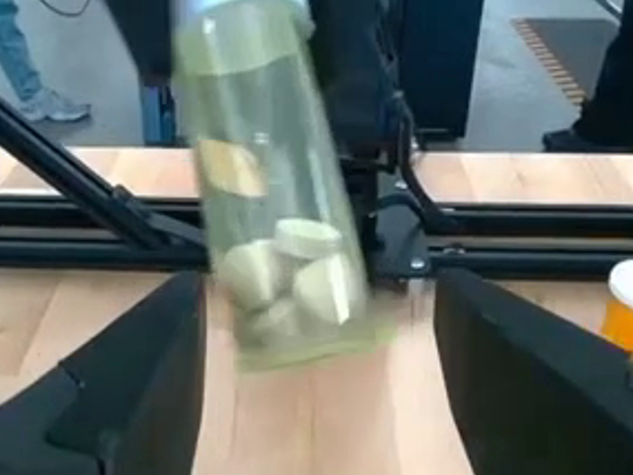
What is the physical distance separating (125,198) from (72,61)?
2.475 metres

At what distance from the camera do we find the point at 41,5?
3135 millimetres

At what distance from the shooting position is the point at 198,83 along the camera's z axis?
116mm

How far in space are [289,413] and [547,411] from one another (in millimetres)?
367

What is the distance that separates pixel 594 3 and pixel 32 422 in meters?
4.043

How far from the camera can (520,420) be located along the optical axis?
0.296 ft

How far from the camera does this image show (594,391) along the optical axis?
0.240ft

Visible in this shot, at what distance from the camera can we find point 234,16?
0.374ft

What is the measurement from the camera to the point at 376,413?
0.439 metres

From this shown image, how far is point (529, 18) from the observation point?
11.452ft

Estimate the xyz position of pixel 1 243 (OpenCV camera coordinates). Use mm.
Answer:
(-242, 4, 535)

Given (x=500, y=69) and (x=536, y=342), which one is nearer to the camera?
(x=536, y=342)

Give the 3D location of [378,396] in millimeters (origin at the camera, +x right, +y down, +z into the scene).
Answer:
(37, 96, 451)

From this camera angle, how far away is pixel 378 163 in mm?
522

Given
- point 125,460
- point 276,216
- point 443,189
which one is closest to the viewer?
point 125,460

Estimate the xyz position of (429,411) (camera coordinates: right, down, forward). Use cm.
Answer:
(6.6, 10.3, 44.3)

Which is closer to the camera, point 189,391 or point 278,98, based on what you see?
point 189,391

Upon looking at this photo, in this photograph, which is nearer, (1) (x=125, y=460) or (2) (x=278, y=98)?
(1) (x=125, y=460)

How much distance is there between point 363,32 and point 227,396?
0.352m

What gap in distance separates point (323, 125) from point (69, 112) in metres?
2.383

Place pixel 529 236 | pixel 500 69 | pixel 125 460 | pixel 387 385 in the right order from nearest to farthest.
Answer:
1. pixel 125 460
2. pixel 387 385
3. pixel 529 236
4. pixel 500 69

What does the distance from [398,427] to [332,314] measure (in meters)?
0.342

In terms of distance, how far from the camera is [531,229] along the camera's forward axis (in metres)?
0.574
